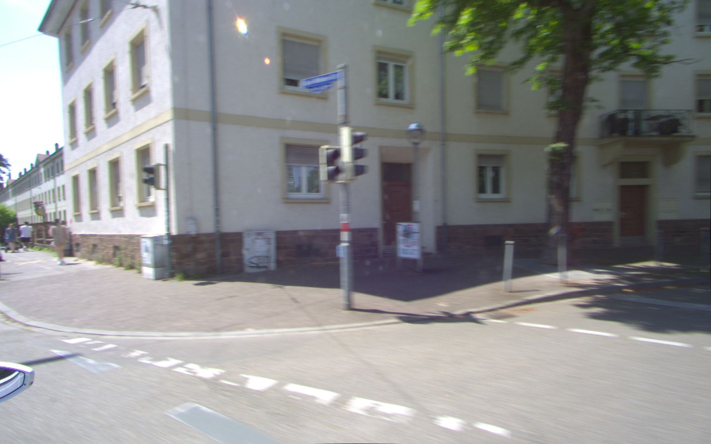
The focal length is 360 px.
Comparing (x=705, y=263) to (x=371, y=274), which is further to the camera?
(x=705, y=263)

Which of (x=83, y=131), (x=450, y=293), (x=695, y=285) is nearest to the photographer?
(x=450, y=293)

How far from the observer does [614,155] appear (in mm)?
13337

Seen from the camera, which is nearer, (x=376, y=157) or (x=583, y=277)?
(x=583, y=277)

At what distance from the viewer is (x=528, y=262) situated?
1030 centimetres

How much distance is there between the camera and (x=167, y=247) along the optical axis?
9.04 meters

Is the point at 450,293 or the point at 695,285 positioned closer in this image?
the point at 450,293

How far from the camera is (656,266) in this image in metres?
9.68

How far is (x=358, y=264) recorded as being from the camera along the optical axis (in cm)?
1057

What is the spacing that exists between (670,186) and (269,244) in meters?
15.4

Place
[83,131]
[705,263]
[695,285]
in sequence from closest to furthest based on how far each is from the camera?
[695,285], [705,263], [83,131]

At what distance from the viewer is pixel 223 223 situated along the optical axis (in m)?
9.66

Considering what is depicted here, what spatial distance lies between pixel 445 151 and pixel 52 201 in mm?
59506

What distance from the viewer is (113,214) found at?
41.4 ft

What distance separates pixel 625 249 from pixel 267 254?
507 inches

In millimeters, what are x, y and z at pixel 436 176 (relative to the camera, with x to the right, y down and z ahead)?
(2731, -1710, 12347)

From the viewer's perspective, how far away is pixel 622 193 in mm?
14300

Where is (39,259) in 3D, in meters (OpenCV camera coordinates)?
(-12.97, 1.21, 14.90)

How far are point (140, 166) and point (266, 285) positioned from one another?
19.4 feet

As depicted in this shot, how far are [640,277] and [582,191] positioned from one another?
248 inches

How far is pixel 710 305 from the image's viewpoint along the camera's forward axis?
621cm

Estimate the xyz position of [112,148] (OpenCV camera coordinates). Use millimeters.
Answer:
(-8256, -2605, 12349)

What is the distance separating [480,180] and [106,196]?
1447 cm
